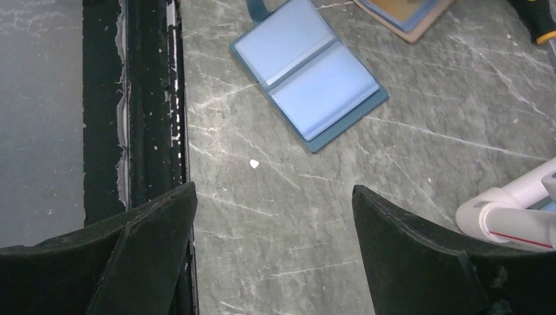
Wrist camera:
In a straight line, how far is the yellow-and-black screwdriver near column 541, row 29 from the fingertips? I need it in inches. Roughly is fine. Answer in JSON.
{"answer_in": 13}
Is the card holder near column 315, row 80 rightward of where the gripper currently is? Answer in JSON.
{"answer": true}
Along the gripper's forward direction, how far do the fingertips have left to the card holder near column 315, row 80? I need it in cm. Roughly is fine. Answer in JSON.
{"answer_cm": 17}
